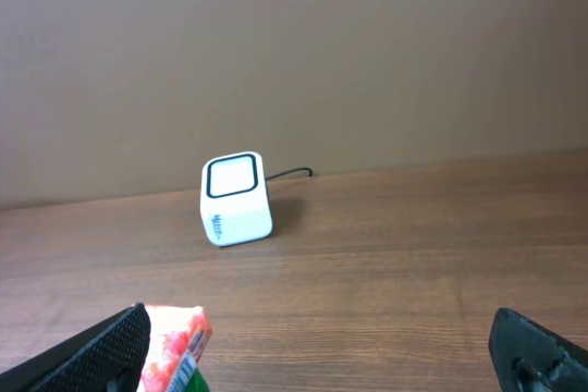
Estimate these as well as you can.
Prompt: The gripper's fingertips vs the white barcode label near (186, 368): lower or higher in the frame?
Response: higher

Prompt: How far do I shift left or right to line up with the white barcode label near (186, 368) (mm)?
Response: 73 mm to the left

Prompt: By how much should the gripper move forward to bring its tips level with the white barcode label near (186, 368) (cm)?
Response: 6.3 cm

